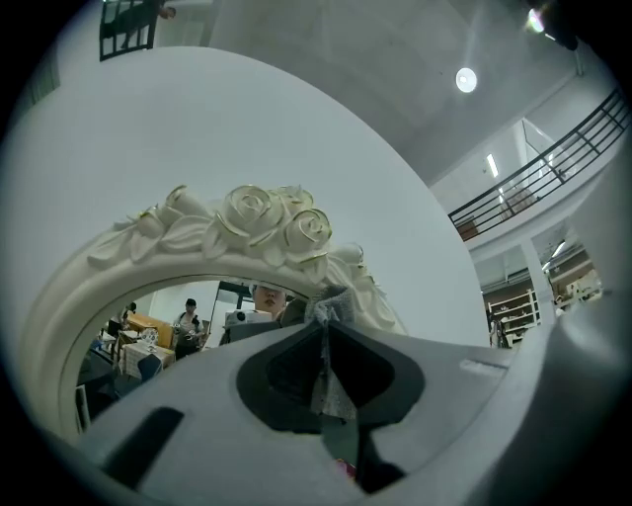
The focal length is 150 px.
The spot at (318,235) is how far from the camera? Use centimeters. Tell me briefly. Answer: Looks like 12.9 cm.
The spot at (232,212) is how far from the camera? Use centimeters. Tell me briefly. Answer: Looks like 10.5 cm.
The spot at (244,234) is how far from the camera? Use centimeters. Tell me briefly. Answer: Looks like 10.9 cm.
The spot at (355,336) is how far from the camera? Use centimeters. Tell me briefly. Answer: Looks like 8.1 cm.
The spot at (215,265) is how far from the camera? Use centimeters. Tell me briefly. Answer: Looks like 10.4 cm.
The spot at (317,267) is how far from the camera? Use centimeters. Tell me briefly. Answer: Looks like 13.4 cm.
